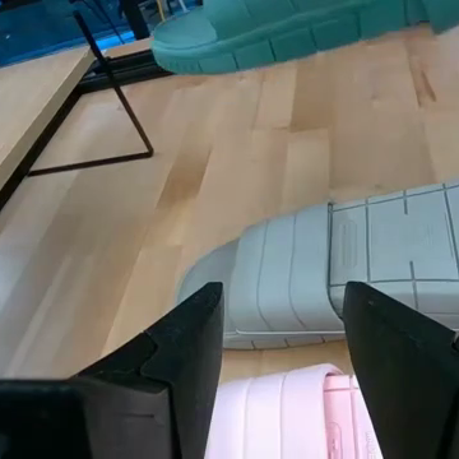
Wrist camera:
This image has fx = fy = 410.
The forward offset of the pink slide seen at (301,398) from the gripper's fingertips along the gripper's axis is 8.0 centimetres.
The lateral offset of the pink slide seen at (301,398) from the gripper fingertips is 2.2 centimetres to the right.
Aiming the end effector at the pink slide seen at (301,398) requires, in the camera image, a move down.
